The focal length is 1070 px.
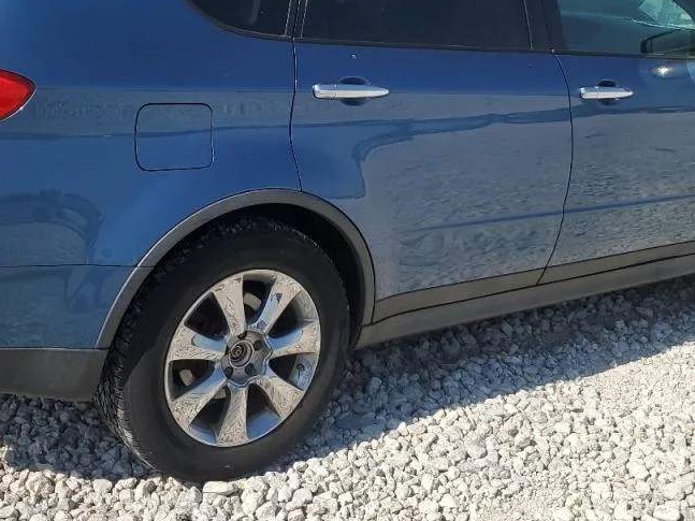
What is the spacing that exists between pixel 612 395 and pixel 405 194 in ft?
4.27

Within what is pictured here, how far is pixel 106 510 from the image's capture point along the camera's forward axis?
3.18 m

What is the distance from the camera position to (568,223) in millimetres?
3933

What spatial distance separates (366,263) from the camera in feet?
11.1

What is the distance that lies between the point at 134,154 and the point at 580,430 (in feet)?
6.32

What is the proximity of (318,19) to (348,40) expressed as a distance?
117 mm

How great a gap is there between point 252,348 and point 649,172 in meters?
1.78

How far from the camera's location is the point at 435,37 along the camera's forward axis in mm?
3476

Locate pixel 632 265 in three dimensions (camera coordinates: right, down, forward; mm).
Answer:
(1125, 17, 4311)

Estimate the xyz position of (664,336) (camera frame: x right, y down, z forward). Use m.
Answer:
(1.36, 0.32, 4.71)

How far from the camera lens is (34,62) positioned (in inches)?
104

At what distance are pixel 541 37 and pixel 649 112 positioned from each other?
0.56 metres

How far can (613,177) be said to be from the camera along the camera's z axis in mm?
3989

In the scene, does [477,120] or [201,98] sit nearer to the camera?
[201,98]

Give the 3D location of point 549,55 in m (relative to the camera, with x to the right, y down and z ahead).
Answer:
(0.71, -0.73, 3.77)

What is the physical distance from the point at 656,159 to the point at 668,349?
90 cm

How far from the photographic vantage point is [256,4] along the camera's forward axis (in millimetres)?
3079

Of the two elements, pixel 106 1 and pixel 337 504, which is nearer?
pixel 106 1

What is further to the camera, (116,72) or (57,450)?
(57,450)

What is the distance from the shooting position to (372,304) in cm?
350

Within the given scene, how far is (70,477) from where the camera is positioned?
3.32 m
